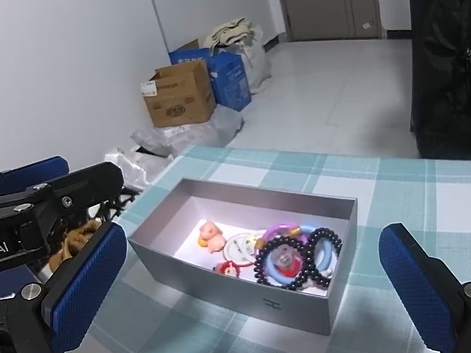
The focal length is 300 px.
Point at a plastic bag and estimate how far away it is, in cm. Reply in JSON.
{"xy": [168, 142], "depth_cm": 118.3}
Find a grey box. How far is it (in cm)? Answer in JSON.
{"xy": [255, 208], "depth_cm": 28.5}
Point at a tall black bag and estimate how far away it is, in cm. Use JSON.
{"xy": [458, 2], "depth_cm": 31.7}
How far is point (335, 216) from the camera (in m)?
0.246
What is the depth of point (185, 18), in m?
1.509
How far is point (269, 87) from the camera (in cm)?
176.6
